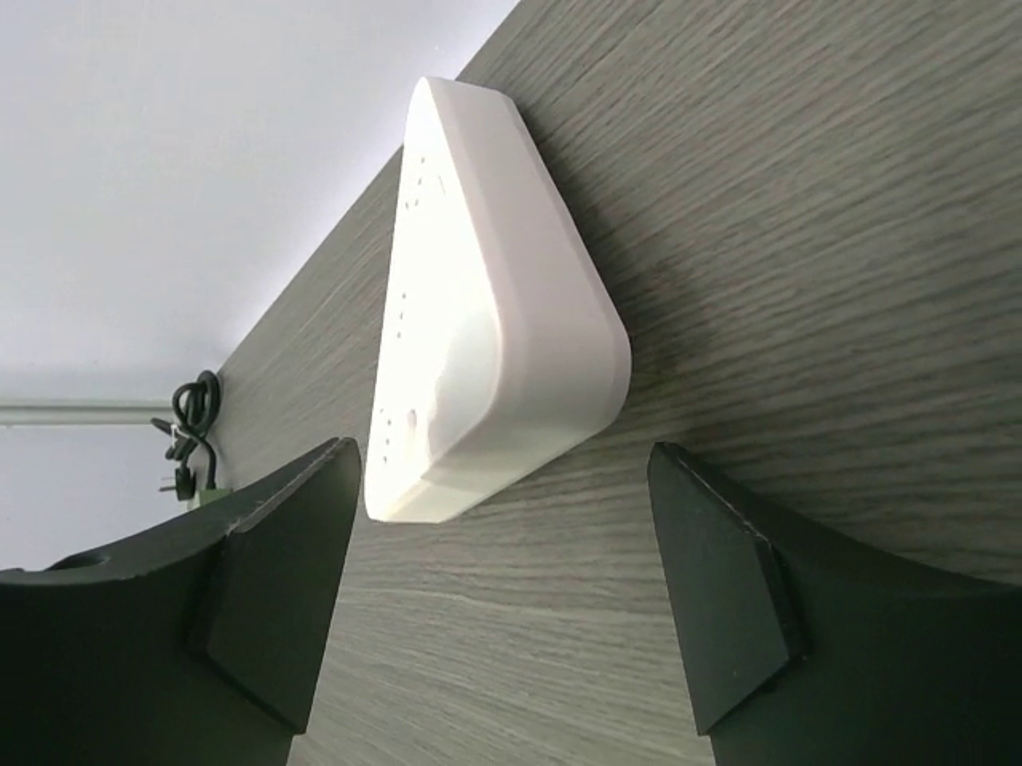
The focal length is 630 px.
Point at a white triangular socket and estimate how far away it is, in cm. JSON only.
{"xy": [479, 319], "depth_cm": 13.4}
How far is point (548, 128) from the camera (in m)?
0.194
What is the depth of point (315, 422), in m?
0.374
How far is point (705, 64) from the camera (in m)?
0.145
